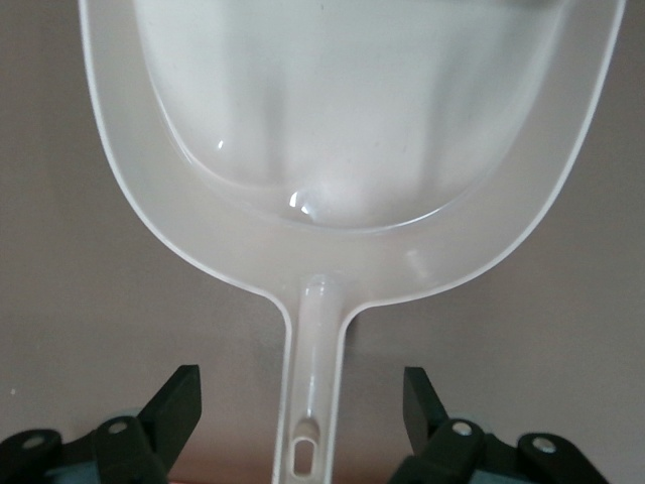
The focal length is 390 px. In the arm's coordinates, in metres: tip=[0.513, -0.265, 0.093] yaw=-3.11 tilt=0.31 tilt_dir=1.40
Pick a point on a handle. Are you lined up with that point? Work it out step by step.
Handle: pixel (310, 402)
Going straight down, the gripper lands at: (309, 341)
Error right in the image ~ 0.000 m
Error up in the image ~ -0.035 m
Image right, in the arm's axes = (cos(yaw), sin(yaw)) = (cos(-3.11), sin(-3.11)) = (-1.000, -0.032)
Image up, in the arm's axes = (-sin(yaw), cos(yaw)) = (0.032, -1.000)
Move = error right * image right + error up * image up = 0.000 * (-1.000, -0.032) + (-0.035) * (0.032, -1.000) = (-0.001, 0.035) m
Goal = tip + move = (0.513, -0.265) + (-0.001, 0.035) = (0.512, -0.230) m
Length of the move = sqrt((-0.001)**2 + 0.035**2) = 0.035 m
Lined up (within 0.02 m)? 0.035 >= 0.02, so no
